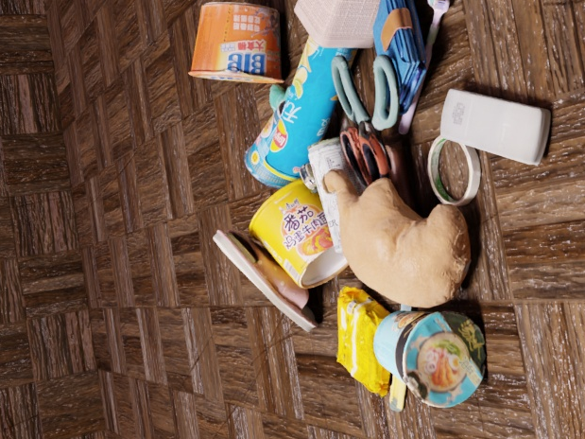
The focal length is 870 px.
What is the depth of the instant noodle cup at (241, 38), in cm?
135.8
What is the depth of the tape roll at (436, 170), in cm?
100.6
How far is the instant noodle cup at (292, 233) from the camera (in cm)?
122.4
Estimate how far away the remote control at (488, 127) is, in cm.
92.2
